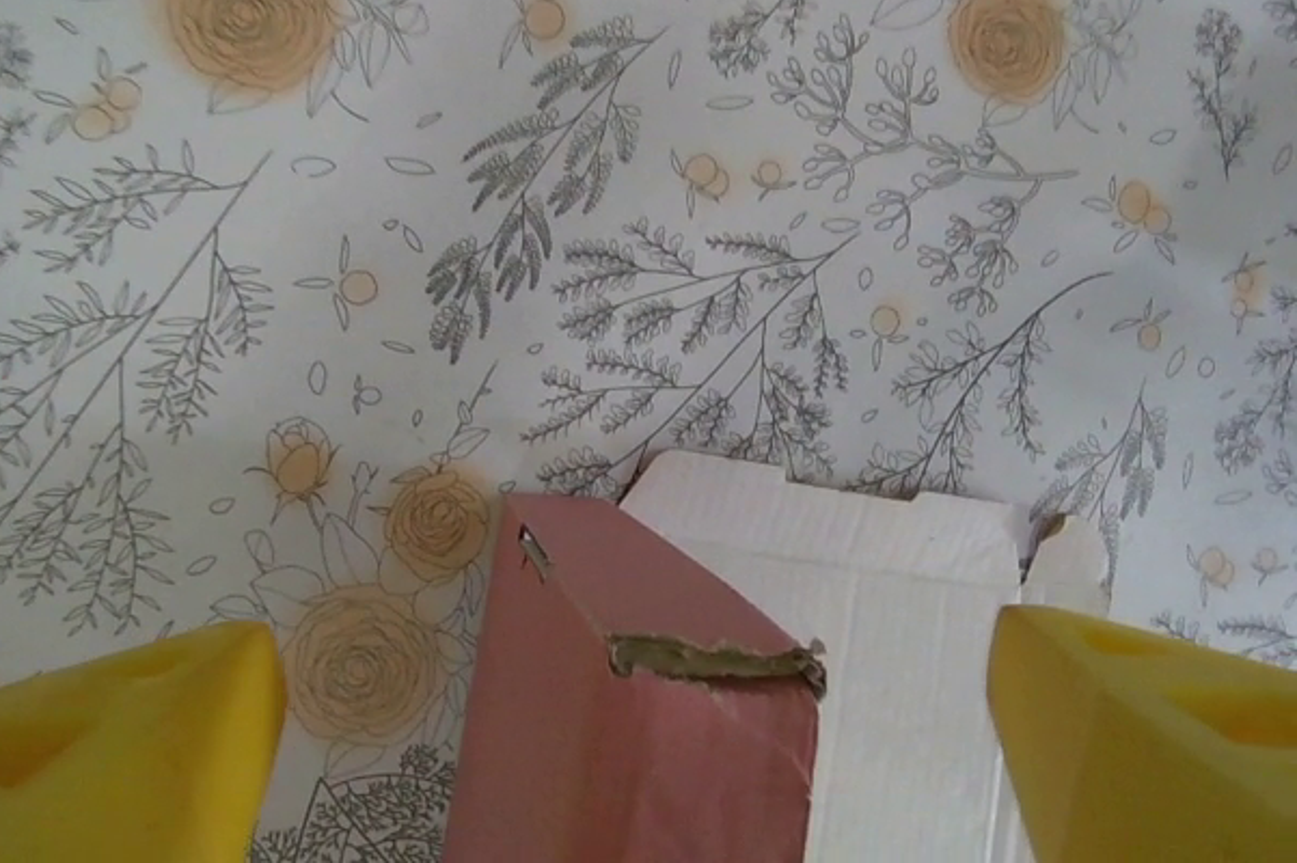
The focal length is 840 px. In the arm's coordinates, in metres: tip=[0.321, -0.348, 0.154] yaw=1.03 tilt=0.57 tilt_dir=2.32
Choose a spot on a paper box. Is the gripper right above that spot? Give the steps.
Paper box: pixel (598, 760)
Going straight down, the gripper lands at: (624, 645)
Gap right in the picture ≈ -0.003 m
Gap up in the picture ≈ -0.013 m
Picture right, in the arm's axes = (cos(yaw), sin(yaw)) = (cos(1.03), sin(1.03)) = (0.515, 0.857)
Picture up, in the arm's axes = (-sin(yaw), cos(yaw)) = (-0.857, 0.515)
Move = gap right · picture right + gap up · picture up = -0.003 · (0.515, 0.857) + (-0.013) · (-0.857, 0.515) = (0.010, -0.009) m
New position = tip + move = (0.321, -0.348) + (0.010, -0.009) = (0.331, -0.357) m
Distance to move = √(0.010² + (-0.009)²) = 0.013 m
Lined up (within 0.02 m)? 0.013 < 0.02, so yes
